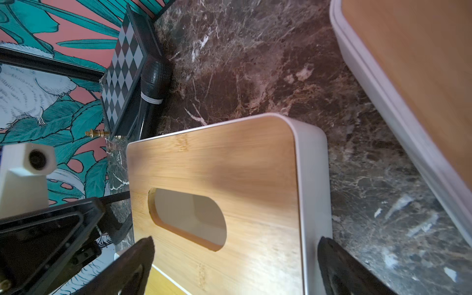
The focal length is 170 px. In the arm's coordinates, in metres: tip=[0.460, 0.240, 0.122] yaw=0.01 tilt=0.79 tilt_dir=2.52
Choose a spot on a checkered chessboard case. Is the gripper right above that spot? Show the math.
Checkered chessboard case: pixel (138, 43)
Where the gripper would land: (245, 238)
Error right in the image ≈ -0.255 m
Error up in the image ≈ 0.219 m
Image right, in the arm's axes = (cos(yaw), sin(yaw)) = (cos(0.01), sin(0.01)) = (1.000, 0.010)
Image up, in the arm's axes = (-sin(yaw), cos(yaw)) = (-0.010, 1.000)
Move = error right × image right + error up × image up = -0.255 × (1.000, 0.010) + 0.219 × (-0.010, 1.000) = (-0.257, 0.216) m
New position = tip + move = (0.460, 0.240) + (-0.257, 0.216) = (0.203, 0.456) m
Length of the move = √((-0.257)² + 0.216²) = 0.336 m
Lined up (within 0.02 m)? 0.336 ≥ 0.02, so no
